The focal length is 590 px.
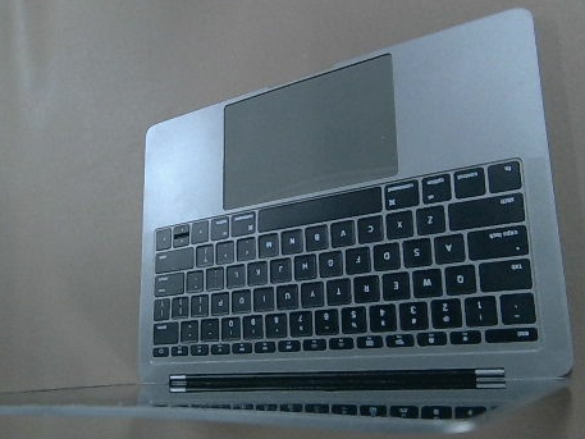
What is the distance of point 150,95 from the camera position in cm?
51.9

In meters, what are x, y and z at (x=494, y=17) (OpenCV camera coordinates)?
(0.119, -0.120, 0.365)

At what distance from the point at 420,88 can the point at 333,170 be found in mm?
74

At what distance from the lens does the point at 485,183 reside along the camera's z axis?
344mm

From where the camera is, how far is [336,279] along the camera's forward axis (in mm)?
377

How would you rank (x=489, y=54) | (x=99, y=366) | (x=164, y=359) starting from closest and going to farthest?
(x=489, y=54), (x=164, y=359), (x=99, y=366)

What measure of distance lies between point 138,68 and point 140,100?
0.106 feet

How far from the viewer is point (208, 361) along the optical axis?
417mm

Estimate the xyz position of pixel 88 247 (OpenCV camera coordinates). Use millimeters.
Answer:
(-182, 25, 520)

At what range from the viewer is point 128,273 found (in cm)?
48.8

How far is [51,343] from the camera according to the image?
0.520m

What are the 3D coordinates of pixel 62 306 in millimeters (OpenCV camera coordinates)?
(-209, 79, 522)

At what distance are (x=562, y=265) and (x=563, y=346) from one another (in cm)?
4.2

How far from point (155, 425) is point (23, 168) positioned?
0.312 m

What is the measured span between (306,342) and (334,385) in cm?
3.3

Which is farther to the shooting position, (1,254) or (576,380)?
(1,254)

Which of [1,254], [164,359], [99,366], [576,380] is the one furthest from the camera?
[1,254]

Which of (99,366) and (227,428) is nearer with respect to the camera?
(227,428)

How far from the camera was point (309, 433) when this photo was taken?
14.76 inches

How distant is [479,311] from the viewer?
1.082 ft

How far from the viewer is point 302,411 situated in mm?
168

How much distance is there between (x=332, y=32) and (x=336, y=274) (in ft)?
0.582

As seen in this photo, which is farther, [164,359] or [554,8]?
[164,359]
